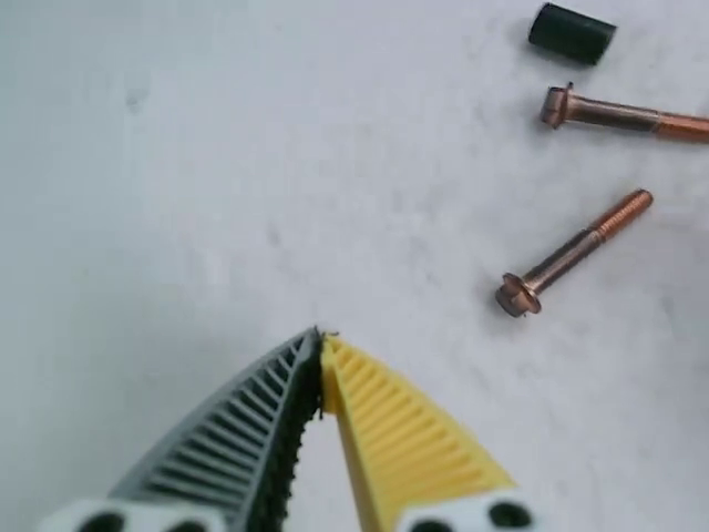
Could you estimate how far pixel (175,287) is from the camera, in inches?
9.1 inches
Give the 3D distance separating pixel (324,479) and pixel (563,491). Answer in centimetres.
9.0 centimetres
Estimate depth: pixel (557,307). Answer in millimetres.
198 millimetres
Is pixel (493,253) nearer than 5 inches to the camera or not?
No
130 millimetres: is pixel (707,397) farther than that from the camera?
Yes
